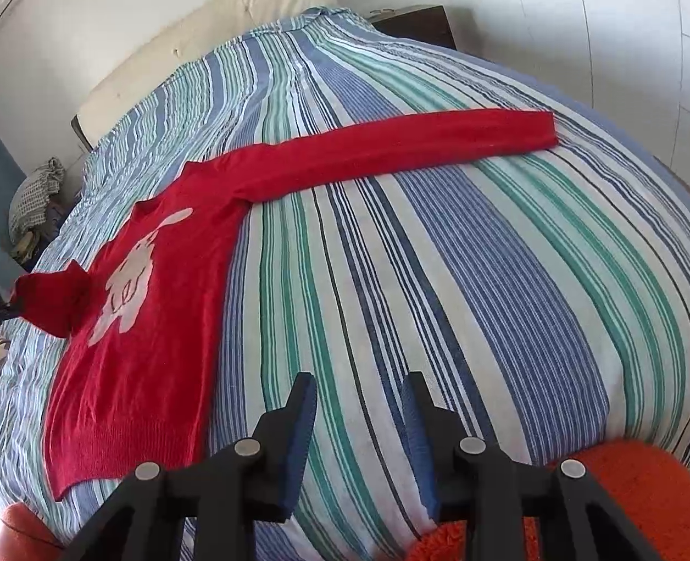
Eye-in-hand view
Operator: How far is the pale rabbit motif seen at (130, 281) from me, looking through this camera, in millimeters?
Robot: 379 millimeters
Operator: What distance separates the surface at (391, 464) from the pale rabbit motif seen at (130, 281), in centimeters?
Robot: 39.0 centimeters
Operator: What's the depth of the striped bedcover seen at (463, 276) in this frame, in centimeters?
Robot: 19.7 centimeters
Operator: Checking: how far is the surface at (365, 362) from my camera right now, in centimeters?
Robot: 18.7 centimeters
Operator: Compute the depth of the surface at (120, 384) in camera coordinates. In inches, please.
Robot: 9.8 inches
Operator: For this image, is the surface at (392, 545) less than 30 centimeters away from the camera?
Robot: Yes
